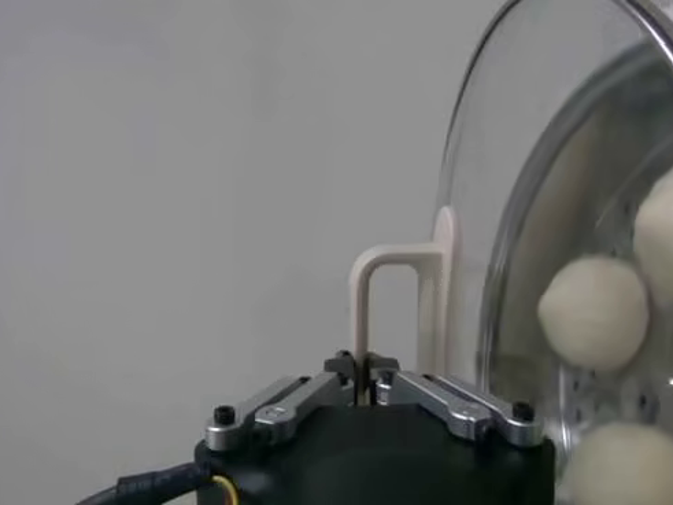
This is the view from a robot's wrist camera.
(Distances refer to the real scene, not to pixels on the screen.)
The straight-line distance between the spot at pixel (x=119, y=328) and the spot at pixel (x=18, y=98) is 276 millimeters.
Between the spot at pixel (x=193, y=95) and the spot at pixel (x=595, y=446), the more distant from the lens is the spot at pixel (x=193, y=95).
Seen from the camera, the spot at pixel (x=18, y=98) lies at a depth of 485 millimeters.
